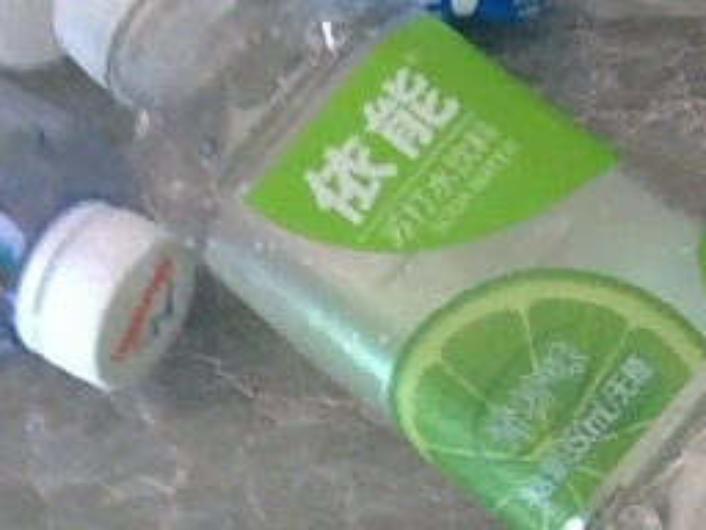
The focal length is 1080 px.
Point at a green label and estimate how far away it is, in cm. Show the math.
Location: (431, 150)
Endpoints: (370, 250), (514, 83)
Size in pixels = √((514 - 370)² + (250 - 83)²) = 221 px
True size ≈ 3.6 cm
Distance = focal length · true size / size in pixels = 1080 · 3.6 / 221 = 17.6 cm
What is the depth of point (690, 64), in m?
0.219
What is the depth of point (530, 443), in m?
0.156
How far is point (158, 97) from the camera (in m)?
0.186
